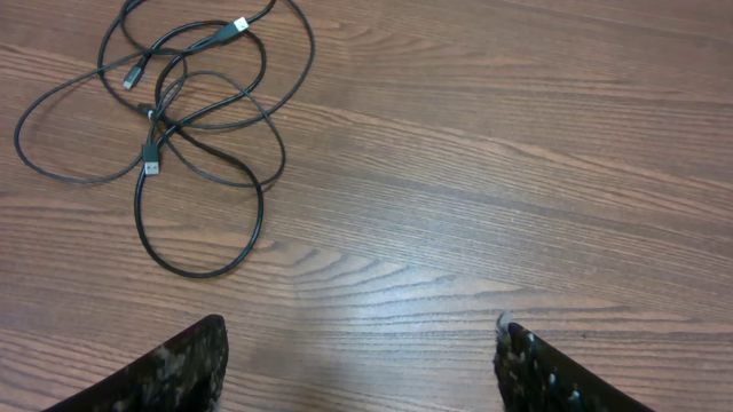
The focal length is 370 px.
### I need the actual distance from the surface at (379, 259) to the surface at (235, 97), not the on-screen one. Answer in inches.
9.4in

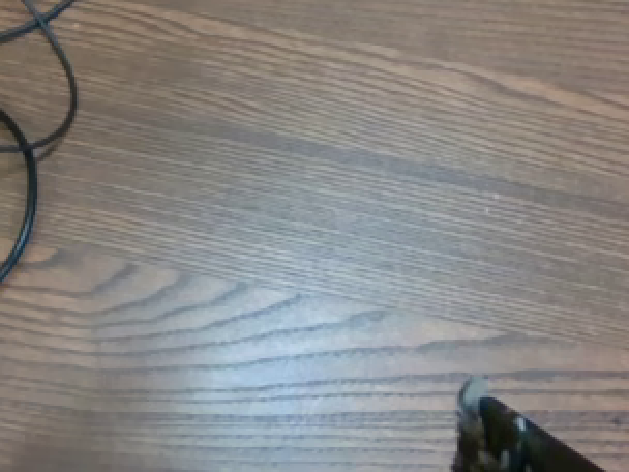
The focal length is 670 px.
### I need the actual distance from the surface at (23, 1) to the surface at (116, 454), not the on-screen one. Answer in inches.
10.5in

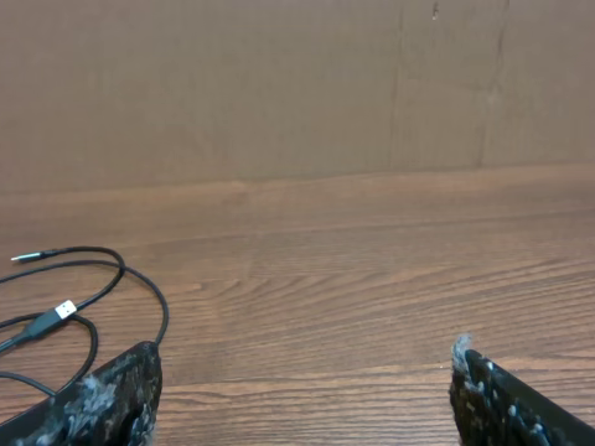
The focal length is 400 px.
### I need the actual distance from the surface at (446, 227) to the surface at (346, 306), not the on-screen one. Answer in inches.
7.4in

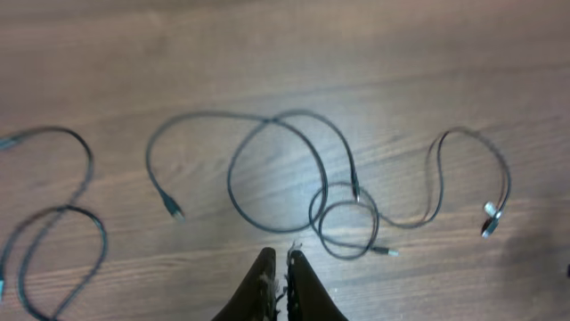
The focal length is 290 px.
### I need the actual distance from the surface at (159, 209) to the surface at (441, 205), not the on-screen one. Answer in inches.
16.1in

